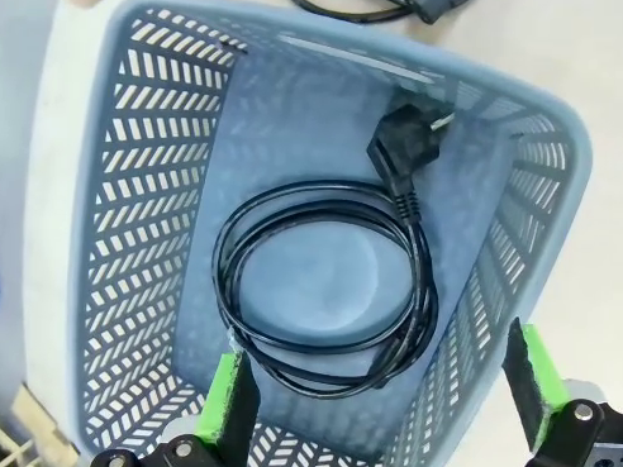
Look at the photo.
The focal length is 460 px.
Q: Give me the depth of the spot at pixel (66, 186).
A: 1.6 m
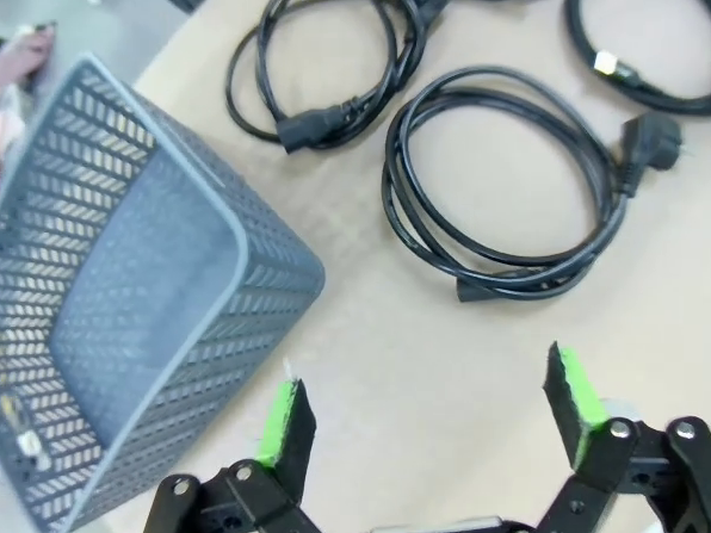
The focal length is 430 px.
Q: Give me the depth of the spot at pixel (104, 138).
A: 0.3 m
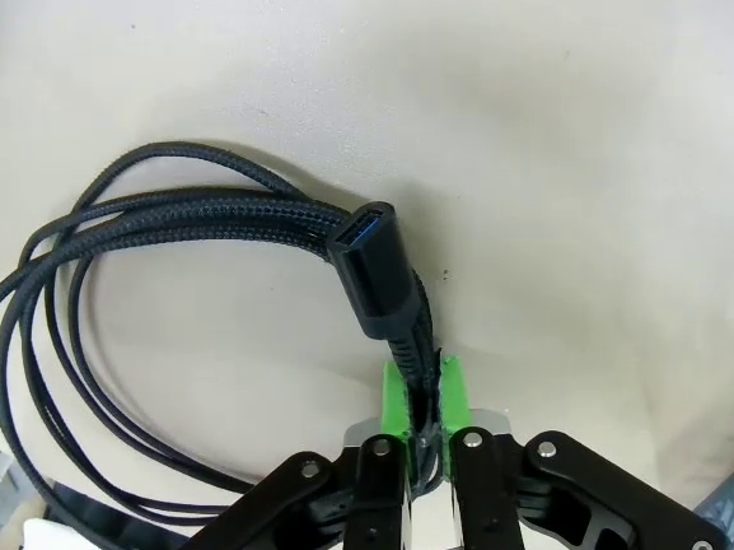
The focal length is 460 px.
Q: Give me the depth of the spot at pixel (92, 461).
A: 0.2 m
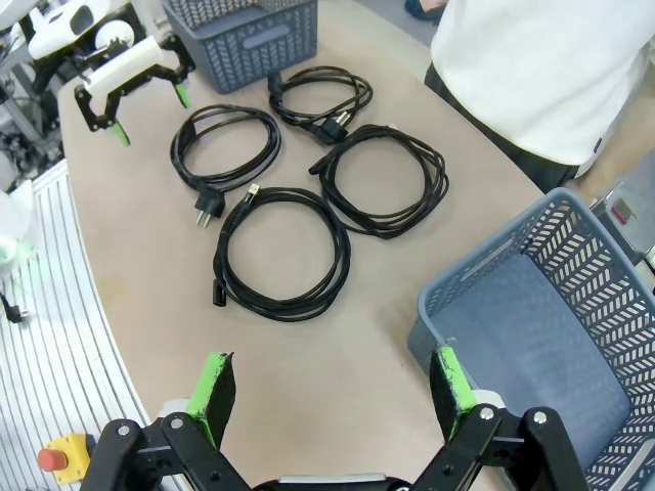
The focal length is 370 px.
Q: Give me the depth of the spot at pixel (329, 326).
A: 0.4 m
